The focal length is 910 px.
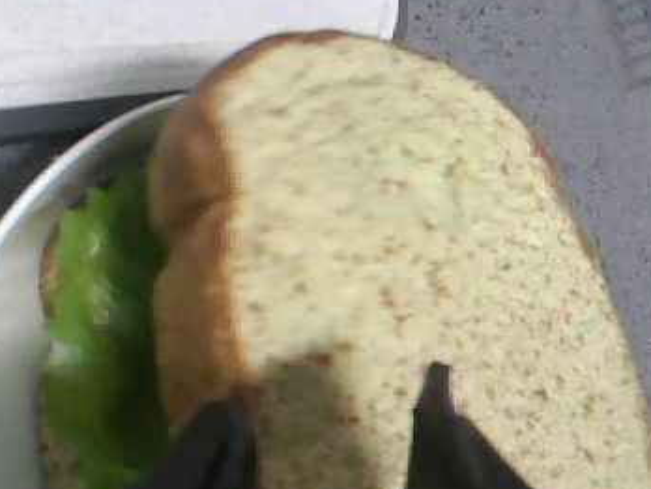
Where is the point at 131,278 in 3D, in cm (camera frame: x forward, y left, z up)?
(16.5, 3.5, -0.6)

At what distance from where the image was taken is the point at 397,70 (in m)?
0.182

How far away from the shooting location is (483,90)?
0.201 m

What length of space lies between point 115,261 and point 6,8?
57 millimetres

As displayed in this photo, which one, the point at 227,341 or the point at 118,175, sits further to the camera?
the point at 118,175

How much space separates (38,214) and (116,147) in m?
0.023

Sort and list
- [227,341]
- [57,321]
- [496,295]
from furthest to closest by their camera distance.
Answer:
[496,295] > [57,321] > [227,341]

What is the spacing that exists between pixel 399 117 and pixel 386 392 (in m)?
0.056

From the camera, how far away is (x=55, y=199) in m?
0.162

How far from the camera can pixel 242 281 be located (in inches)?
5.49

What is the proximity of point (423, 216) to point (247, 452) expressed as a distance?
7.0 centimetres

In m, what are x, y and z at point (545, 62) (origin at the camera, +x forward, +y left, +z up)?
(0.365, -0.088, 0.072)

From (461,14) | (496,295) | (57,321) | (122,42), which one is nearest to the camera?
(57,321)

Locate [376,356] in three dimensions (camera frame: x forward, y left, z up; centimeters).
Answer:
(15.2, -0.9, -1.9)

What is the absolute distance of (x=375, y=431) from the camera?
147mm

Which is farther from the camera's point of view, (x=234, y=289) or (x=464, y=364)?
(x=464, y=364)

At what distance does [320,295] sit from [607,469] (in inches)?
3.04

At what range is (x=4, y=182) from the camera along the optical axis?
0.580 ft

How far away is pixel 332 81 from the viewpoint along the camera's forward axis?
168mm

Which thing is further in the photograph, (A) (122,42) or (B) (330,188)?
(A) (122,42)

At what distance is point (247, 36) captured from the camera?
230 millimetres

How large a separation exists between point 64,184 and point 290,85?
0.143ft

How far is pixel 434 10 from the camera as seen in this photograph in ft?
1.020
